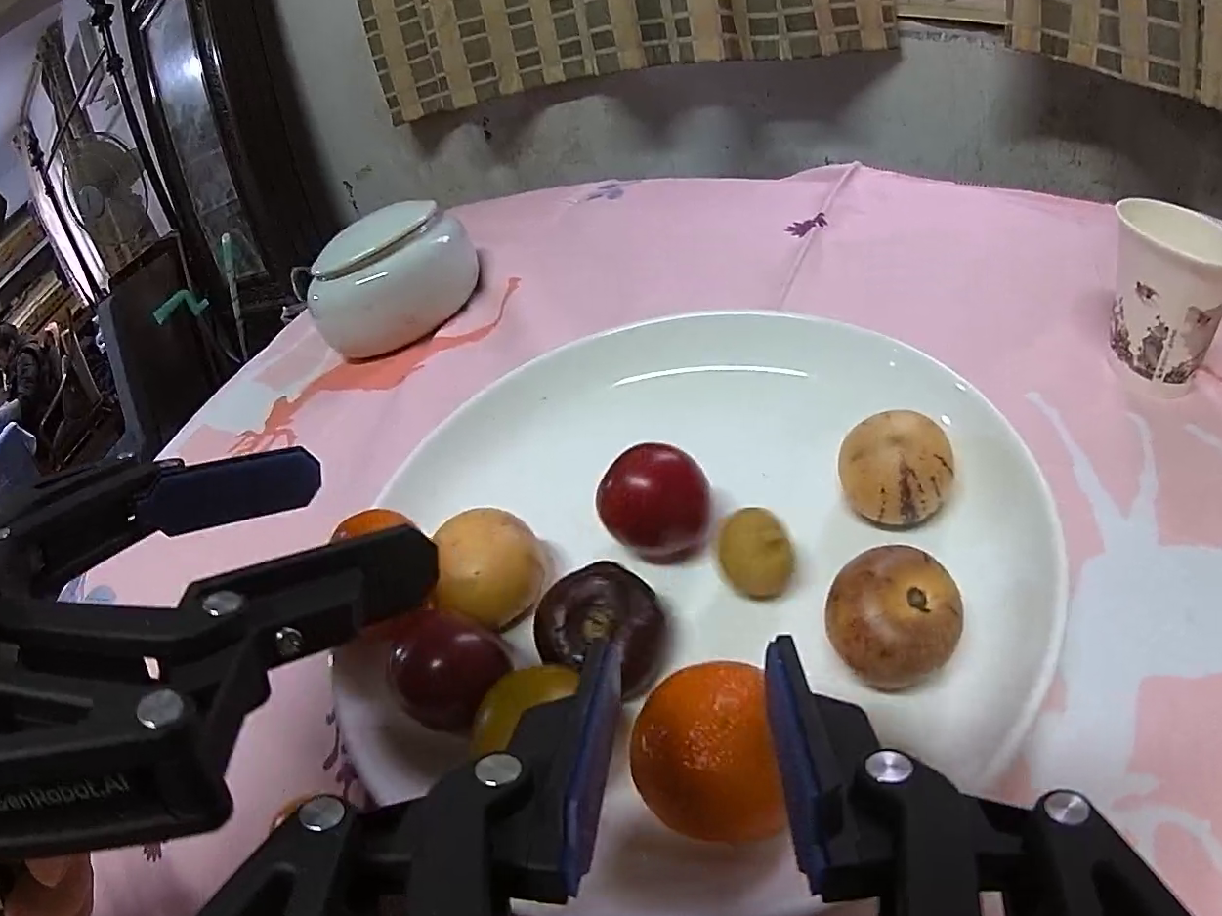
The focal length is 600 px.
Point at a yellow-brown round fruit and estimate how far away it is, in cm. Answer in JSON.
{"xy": [895, 459], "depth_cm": 19.2}
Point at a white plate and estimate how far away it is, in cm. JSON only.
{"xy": [759, 393], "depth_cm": 26.3}
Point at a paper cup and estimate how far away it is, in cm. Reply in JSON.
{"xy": [1177, 260], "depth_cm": 17.7}
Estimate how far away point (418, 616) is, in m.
0.175
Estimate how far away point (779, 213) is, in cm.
40.5
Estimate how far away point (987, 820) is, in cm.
6.9
